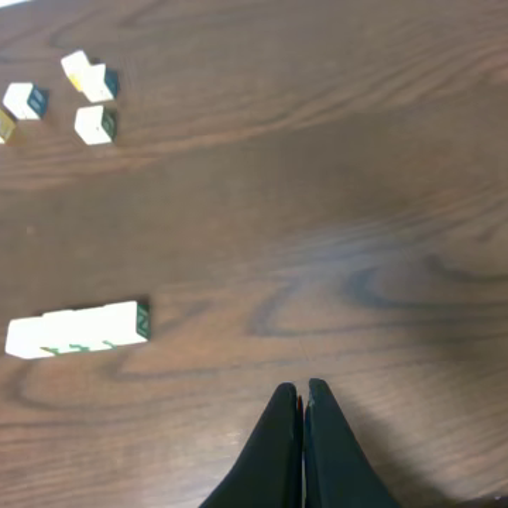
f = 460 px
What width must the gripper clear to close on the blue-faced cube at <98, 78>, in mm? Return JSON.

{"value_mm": 42}

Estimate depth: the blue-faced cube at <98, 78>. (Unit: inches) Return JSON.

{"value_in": 21.0}

